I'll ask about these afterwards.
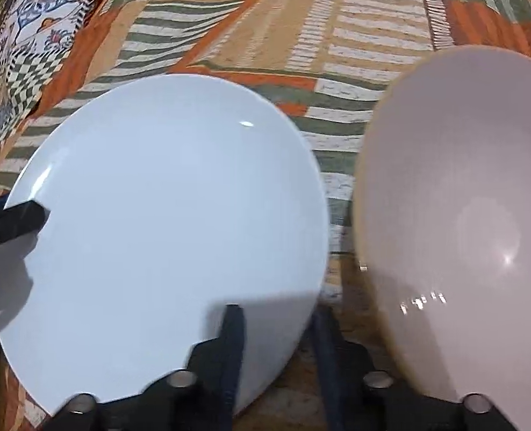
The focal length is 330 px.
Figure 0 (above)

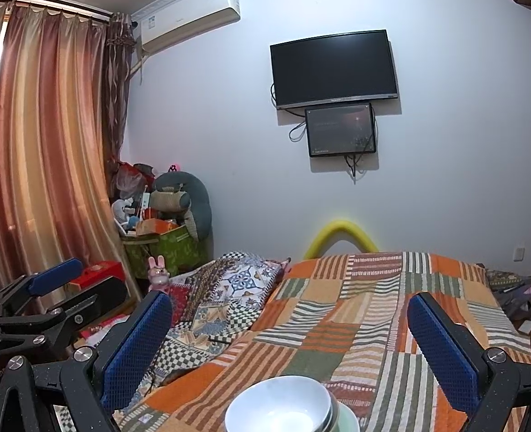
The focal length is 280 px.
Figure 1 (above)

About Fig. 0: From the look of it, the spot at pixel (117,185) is seventeen centimetres from the camera.
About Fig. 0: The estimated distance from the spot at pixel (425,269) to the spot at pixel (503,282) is five centimetres.
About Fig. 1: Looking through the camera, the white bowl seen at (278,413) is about thirty-four centimetres away.
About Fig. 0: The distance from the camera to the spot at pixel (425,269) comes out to twelve centimetres.
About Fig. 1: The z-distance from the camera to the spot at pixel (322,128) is one hundred fifty-six centimetres.
